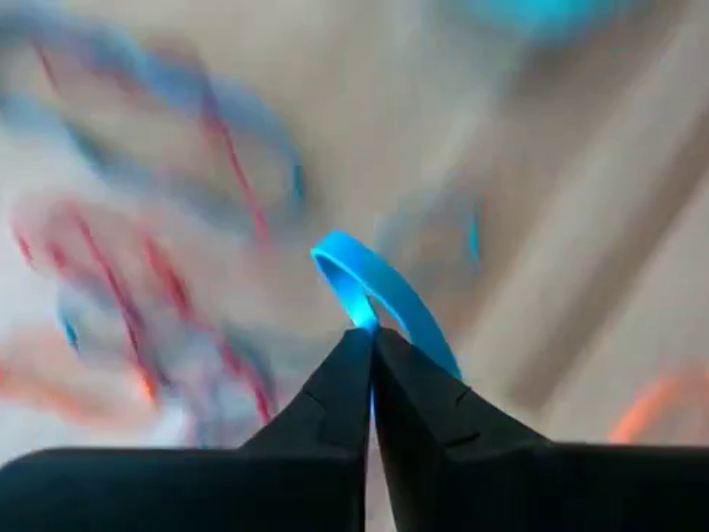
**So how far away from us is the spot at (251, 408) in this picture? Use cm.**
around 19.7 centimetres

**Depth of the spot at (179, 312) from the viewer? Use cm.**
around 19.6 centimetres

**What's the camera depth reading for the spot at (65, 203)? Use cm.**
around 19.6 centimetres

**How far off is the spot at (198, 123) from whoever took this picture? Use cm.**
around 19.5 centimetres

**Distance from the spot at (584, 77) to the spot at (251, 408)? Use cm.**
around 19.0 centimetres

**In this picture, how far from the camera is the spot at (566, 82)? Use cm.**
around 19.5 centimetres

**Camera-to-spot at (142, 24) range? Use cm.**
around 19.5 centimetres

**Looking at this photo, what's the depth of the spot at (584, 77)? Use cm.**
around 19.5 centimetres

